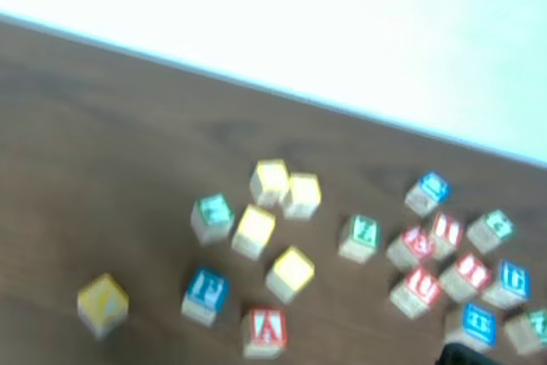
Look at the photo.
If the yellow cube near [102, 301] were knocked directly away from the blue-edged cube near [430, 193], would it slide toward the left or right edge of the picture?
Left
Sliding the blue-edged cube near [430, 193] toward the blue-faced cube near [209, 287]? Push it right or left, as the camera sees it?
Left
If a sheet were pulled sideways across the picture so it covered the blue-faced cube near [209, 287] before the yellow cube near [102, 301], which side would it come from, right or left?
Right
